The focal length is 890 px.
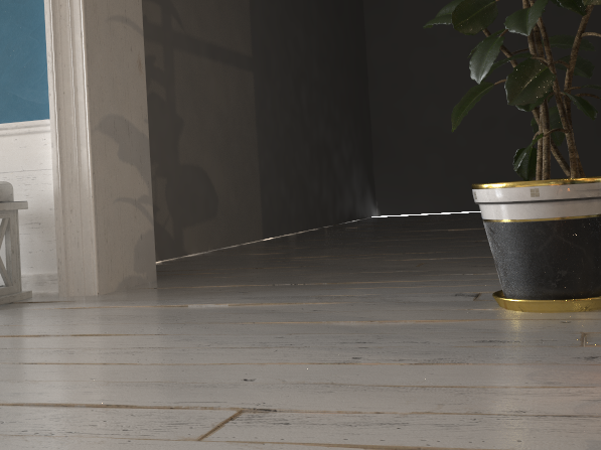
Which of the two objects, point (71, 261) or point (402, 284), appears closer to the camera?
point (402, 284)

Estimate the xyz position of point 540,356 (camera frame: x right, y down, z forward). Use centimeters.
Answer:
(40, 22, 153)

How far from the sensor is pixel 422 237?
502cm

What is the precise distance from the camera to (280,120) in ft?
20.2

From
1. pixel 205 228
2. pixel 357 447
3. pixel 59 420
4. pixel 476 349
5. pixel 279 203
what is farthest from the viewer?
pixel 279 203

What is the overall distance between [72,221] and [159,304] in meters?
0.57

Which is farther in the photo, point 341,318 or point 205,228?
point 205,228

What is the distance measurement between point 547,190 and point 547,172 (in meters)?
0.14

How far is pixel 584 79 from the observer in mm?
8156

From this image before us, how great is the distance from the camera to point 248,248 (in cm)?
498

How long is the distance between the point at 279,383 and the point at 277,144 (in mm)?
4686

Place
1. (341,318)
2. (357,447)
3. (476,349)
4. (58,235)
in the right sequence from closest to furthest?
(357,447), (476,349), (341,318), (58,235)

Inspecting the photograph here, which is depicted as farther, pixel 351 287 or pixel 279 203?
pixel 279 203

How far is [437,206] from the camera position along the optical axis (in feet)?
28.3

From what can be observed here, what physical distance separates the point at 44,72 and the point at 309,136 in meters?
3.90

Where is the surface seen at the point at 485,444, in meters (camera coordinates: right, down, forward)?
(0.21, 0.25, 1.05)

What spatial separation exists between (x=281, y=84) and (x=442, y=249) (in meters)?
2.54

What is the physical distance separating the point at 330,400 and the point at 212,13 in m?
4.09

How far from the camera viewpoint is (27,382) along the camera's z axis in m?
1.56

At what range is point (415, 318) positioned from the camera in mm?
2034

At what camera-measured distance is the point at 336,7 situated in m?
7.75

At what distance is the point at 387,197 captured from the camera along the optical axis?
8783 millimetres

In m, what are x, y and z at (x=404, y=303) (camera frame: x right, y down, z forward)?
(0.27, 0.20, 2.31)
